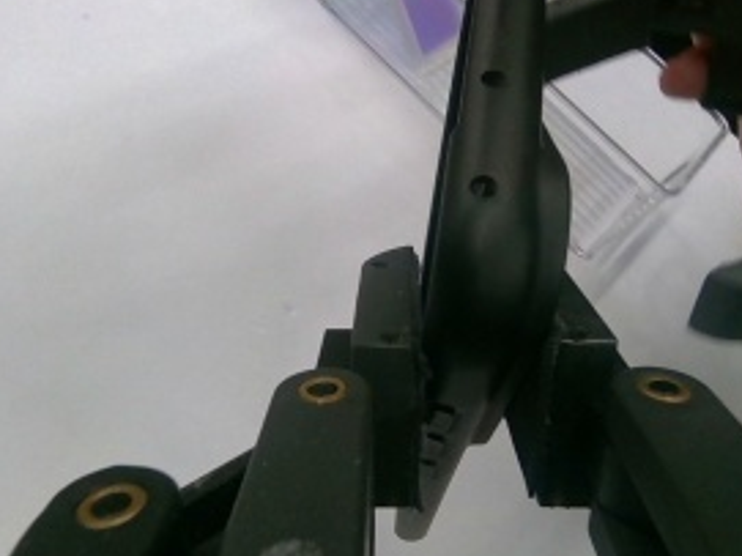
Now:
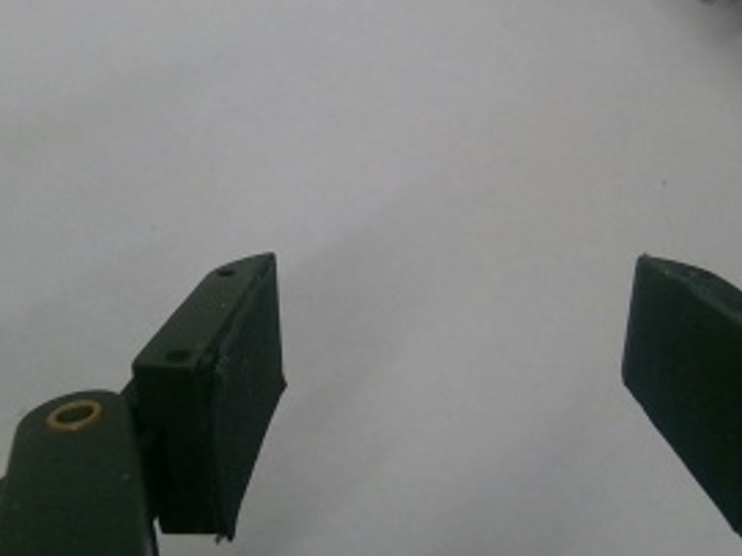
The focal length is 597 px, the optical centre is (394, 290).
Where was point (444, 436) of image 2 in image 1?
out of view
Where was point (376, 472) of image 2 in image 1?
out of view
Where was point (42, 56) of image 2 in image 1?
[18, 429]
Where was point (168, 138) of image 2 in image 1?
hidden
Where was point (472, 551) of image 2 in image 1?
out of view
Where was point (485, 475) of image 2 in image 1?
out of view
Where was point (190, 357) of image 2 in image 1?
on the gripper
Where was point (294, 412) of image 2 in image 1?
out of view
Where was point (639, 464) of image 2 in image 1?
out of view
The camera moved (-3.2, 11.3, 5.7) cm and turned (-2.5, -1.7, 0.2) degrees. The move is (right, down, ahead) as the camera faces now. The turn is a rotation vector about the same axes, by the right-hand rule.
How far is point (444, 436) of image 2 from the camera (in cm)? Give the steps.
Match in image 1: out of view, so can't triangulate
Estimated depth: about 16.6 cm
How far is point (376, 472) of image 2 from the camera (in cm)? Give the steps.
Match in image 1: out of view, so can't triangulate
Estimated depth: about 15.6 cm
